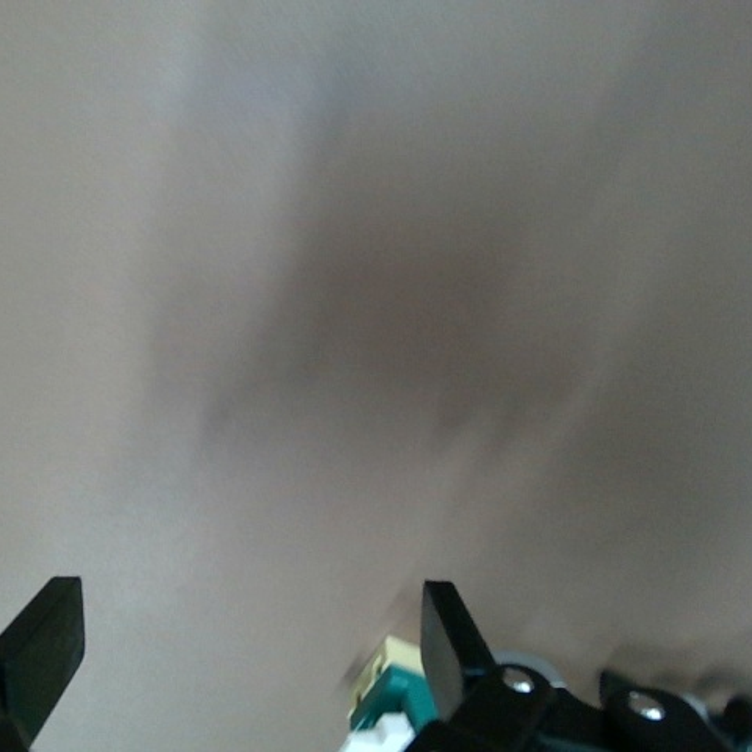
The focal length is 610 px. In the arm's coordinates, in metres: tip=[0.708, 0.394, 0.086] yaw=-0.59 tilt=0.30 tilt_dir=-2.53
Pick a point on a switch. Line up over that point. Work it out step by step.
Switch: pixel (386, 693)
Spot straight below the gripper: (294, 436)
Error right in the image: about 0.042 m
Error up in the image: about -0.116 m
Image right, in the arm's axes = (cos(yaw), sin(yaw)) = (cos(-0.59), sin(-0.59)) = (0.831, -0.556)
Image up, in the arm's axes = (-sin(yaw), cos(yaw)) = (0.556, 0.831)
Move = error right * image right + error up * image up = 0.042 * (0.831, -0.556) + (-0.116) * (0.556, 0.831) = (-0.030, -0.120) m
New position = tip + move = (0.708, 0.394) + (-0.030, -0.120) = (0.678, 0.274) m
Distance to move = sqrt((-0.030)^2 + (-0.120)^2) = 0.124 m
Lined up to begin with (within 0.02 m)? 0.124 >= 0.02, so no
